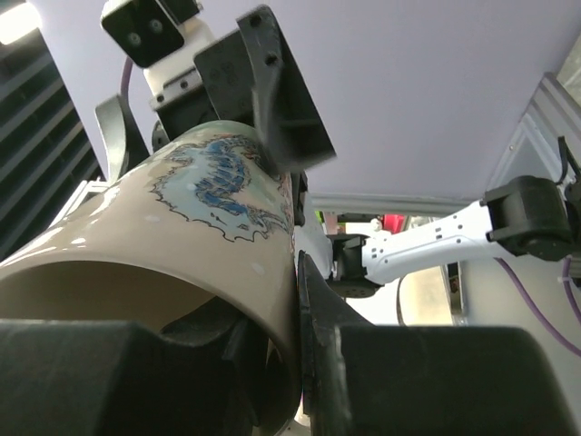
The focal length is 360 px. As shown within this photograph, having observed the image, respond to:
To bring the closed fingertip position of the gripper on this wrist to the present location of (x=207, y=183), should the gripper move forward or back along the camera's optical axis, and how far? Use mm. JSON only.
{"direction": "back", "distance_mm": 32}

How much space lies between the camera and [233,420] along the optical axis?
0.242 feet

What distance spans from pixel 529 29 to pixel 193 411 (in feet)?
2.226

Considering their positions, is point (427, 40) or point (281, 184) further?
point (427, 40)

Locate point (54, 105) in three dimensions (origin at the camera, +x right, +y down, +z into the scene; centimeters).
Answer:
(-160.0, -72.6, 231.9)

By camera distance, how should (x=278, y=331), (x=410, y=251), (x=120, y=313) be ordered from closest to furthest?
(x=278, y=331), (x=120, y=313), (x=410, y=251)

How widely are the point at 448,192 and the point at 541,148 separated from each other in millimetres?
224

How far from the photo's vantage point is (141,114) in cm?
70.0

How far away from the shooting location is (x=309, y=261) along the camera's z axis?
13.0 cm

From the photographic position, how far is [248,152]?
0.159m

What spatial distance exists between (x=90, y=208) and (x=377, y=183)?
72.6 centimetres

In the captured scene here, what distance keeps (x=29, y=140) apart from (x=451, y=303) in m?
2.434

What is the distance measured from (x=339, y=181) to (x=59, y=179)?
2.299 m

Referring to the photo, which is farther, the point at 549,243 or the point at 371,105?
the point at 371,105

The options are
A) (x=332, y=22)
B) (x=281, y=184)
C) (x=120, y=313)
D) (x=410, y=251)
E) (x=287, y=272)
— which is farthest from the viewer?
(x=332, y=22)

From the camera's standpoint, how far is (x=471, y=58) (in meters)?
0.571

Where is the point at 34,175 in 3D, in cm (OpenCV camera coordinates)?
(-159.1, -24.4, 213.1)

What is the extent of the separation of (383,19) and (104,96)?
527 mm

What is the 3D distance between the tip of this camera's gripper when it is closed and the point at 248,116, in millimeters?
118

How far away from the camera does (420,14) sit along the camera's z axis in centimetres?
53.0

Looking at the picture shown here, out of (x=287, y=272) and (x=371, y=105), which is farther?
(x=371, y=105)

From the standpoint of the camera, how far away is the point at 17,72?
6.631 feet

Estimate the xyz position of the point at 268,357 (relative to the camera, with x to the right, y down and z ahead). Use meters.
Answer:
(-0.008, 0.041, 0.104)

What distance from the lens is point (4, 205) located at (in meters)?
1.947

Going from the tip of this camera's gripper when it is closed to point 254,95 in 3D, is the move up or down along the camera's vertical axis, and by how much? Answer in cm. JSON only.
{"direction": "up", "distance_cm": 7.9}

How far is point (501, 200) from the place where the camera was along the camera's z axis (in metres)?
0.417

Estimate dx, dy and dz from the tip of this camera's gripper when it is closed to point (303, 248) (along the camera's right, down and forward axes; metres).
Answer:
(0.014, 0.022, 0.299)
